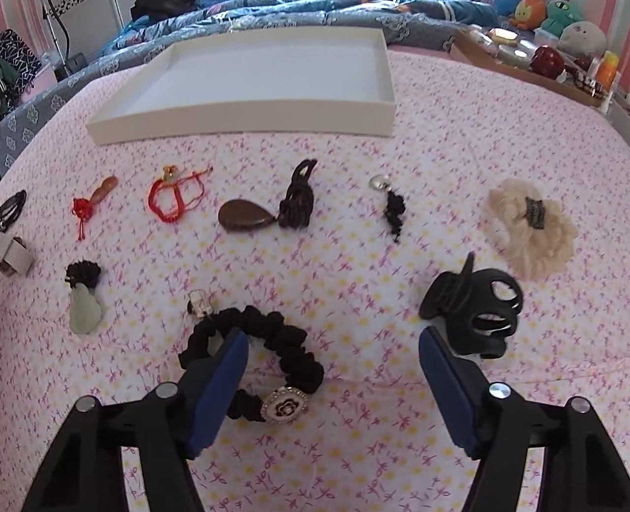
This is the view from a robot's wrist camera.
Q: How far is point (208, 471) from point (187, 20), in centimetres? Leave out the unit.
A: 177.4
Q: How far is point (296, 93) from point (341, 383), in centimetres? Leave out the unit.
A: 27.7
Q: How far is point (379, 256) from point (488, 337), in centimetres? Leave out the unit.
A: 8.1
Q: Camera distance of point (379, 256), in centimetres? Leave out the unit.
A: 17.9
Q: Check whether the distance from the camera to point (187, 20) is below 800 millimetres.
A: no
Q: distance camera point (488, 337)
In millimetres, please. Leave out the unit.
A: 121
